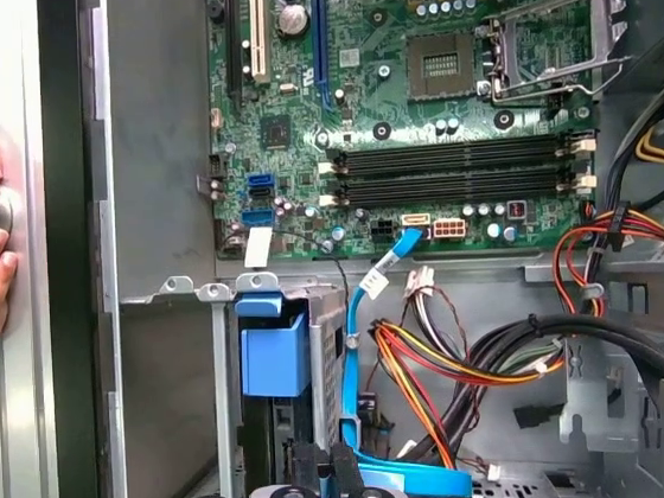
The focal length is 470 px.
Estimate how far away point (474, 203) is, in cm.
29.4
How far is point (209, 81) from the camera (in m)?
0.338
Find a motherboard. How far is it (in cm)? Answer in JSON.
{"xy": [374, 115], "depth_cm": 30.9}
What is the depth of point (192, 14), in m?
0.316
